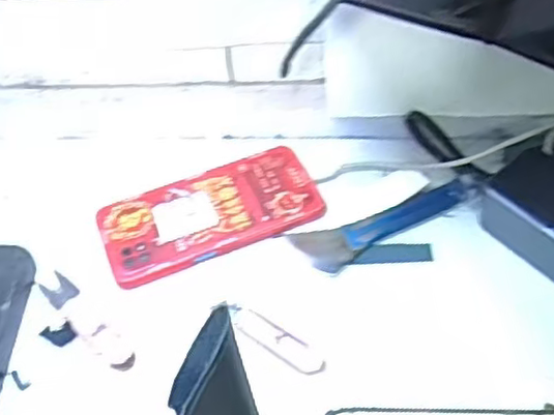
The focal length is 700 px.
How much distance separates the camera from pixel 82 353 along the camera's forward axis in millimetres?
463

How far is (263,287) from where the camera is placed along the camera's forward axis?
48.2 centimetres

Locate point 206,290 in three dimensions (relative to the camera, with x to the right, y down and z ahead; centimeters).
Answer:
(-4.8, 5.7, 47.9)

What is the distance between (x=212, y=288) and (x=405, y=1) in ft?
0.767

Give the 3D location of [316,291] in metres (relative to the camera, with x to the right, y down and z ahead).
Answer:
(0.027, 0.058, 0.481)

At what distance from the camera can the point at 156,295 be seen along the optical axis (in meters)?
0.482

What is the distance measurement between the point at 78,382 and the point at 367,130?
298 millimetres

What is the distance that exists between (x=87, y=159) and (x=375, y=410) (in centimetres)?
32.1

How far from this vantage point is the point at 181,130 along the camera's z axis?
59.7 cm

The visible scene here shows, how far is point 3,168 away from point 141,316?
0.649ft

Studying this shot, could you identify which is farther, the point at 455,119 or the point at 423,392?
the point at 455,119

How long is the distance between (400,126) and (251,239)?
0.161 metres

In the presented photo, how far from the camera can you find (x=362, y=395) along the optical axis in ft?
1.405

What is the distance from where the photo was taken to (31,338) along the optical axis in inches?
18.57

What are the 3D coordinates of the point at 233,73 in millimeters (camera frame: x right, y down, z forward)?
(-34, -105, 553)

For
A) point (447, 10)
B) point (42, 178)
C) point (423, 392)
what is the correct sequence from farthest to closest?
1. point (42, 178)
2. point (447, 10)
3. point (423, 392)

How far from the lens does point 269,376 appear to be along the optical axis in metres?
0.440

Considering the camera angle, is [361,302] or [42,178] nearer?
[361,302]

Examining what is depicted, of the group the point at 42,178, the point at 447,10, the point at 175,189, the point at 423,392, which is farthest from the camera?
the point at 42,178

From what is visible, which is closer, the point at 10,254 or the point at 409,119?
the point at 10,254

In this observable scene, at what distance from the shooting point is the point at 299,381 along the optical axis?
1.437ft

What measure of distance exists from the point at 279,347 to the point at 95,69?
28.1 cm

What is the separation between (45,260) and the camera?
0.512 m
